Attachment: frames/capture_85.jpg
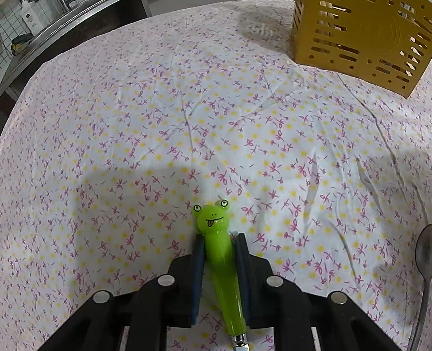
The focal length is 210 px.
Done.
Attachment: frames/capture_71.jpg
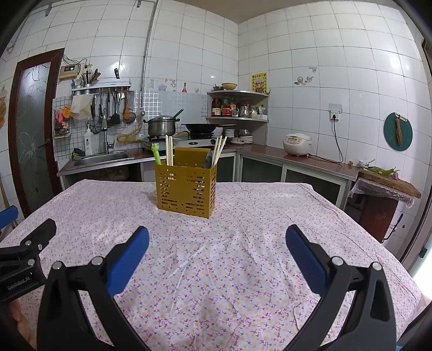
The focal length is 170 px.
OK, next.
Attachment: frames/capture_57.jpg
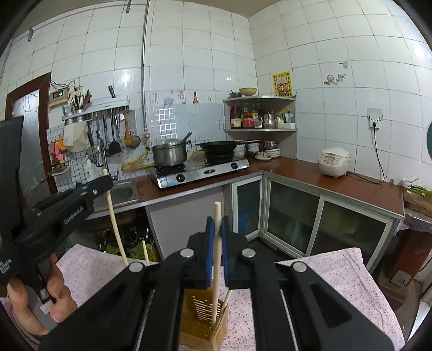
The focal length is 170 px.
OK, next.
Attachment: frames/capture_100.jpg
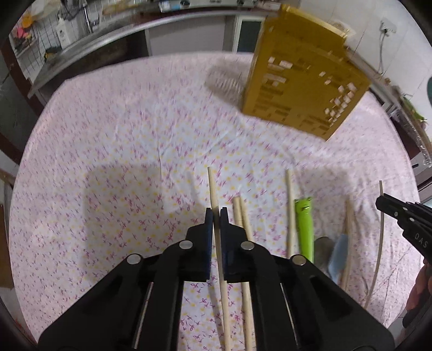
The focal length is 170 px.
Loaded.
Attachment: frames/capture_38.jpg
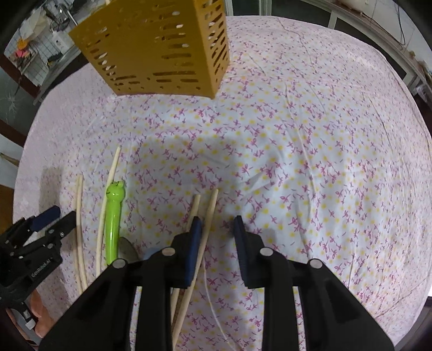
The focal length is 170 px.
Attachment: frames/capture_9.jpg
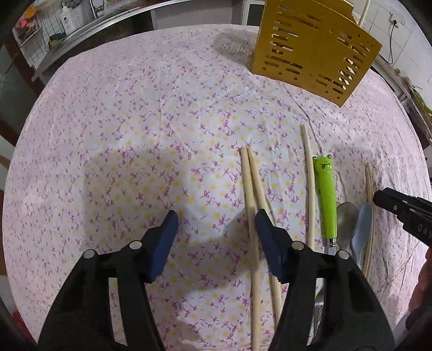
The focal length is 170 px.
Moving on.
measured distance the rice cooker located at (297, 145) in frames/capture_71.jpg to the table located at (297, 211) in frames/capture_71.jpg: 40.8 in.
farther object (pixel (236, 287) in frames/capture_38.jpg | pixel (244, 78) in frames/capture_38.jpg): Pixel (244, 78) in frames/capture_38.jpg.
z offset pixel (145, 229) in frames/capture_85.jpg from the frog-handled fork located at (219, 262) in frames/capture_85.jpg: 0.9 in.
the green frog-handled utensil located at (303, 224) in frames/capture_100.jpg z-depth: 6.3 in.
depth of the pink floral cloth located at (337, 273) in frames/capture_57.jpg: 12.5 in.
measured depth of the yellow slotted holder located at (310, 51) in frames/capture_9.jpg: 5.4 in.
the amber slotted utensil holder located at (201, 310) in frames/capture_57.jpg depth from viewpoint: 9.4 in.
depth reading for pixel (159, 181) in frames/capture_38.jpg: 5.6 in.
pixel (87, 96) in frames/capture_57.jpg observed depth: 35.1 in.
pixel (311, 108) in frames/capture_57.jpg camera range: 51.5 in.
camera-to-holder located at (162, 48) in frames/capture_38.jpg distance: 4.2 in.
